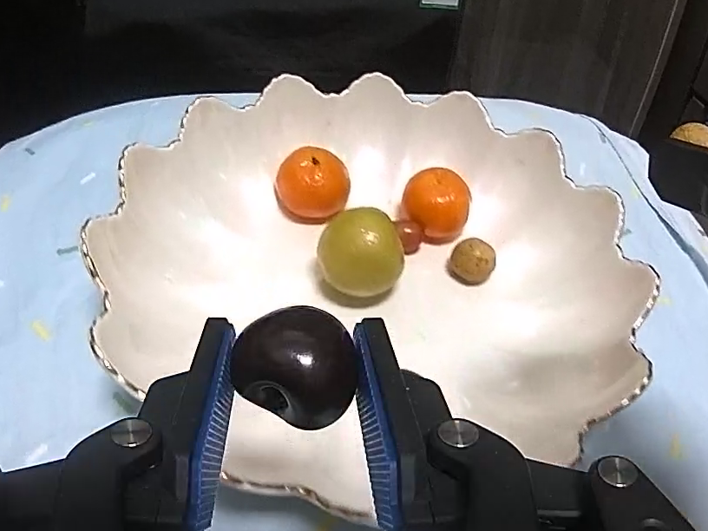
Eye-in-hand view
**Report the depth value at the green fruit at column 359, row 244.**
26.7 cm

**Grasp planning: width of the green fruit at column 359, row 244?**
4.3 cm

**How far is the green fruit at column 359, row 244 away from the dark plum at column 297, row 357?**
16.6 cm

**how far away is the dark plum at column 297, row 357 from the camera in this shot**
10.5 cm

